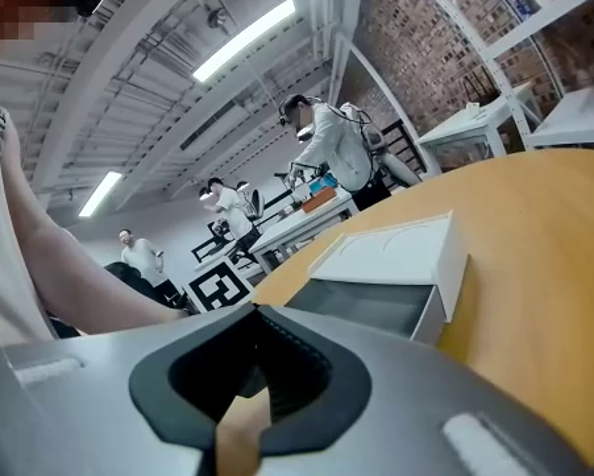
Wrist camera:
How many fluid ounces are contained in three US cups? Three US cups contain 24 US fluid ounces.
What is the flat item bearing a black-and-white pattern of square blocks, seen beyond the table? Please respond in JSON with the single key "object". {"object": "fiducial marker"}
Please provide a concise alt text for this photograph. A wide-angle view from a gripper shows an open box on a table in a workshop where several people are present.
Ranking the spot at pixel column 312, row 154 and the spot at pixel column 387, row 256 by distance from the camera, which comes out farther? Reply in plain English. The spot at pixel column 312, row 154 is further away.
How far are the spot at pixel column 353, row 147 and the box at column 394, row 261 from each other? Reply in plain English. I'd say 42.1 inches.
Need depth of the spot at pixel column 322, row 154 from the camera. Reply in plain English. I'd say 44.1 inches.
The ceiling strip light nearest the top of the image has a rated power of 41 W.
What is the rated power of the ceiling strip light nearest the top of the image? 41 W
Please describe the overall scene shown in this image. The image shows a bright indoor workspace with a white ceiling, strip lights and a brick wall, viewed at a tilt from a gripper-mounted camera. An open white and grey box rests on a rounded wooden-coloured table in the foreground. Several people in light-coloured tops are in the background, some of them standing at white worktables.
